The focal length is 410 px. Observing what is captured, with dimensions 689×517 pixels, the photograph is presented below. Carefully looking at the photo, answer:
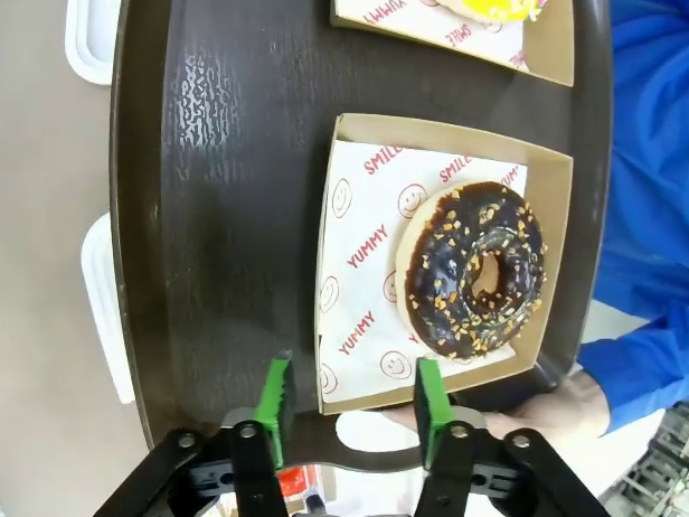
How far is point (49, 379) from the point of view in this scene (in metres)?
0.319

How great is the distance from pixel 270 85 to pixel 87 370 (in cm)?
34.0

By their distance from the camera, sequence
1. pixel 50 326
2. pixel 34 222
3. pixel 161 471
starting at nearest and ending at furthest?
pixel 161 471 < pixel 34 222 < pixel 50 326

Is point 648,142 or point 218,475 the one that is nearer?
point 218,475

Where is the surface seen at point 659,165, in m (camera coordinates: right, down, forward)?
(0.326, -0.100, 0.320)

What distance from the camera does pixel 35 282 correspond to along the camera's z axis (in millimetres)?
297

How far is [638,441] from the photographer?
98.3 cm

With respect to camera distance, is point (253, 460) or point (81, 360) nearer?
point (253, 460)

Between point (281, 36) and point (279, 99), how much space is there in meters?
0.029

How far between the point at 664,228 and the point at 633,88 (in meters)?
0.157

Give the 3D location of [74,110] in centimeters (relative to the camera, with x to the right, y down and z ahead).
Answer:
(-23.5, -13.1, 28.0)

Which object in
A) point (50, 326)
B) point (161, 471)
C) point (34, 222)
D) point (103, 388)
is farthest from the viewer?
point (103, 388)

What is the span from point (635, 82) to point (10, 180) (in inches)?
24.35

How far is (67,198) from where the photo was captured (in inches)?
11.66

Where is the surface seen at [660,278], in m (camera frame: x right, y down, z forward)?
(0.402, 0.021, 0.401)

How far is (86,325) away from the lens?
1.074 feet

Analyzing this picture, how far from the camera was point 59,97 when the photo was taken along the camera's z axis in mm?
271

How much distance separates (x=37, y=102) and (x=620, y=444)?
4.644ft

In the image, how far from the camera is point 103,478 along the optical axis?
0.363m

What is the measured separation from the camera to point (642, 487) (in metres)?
2.706

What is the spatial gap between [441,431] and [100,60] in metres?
0.350

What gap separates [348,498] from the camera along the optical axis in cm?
50.3

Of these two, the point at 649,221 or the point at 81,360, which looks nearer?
the point at 81,360
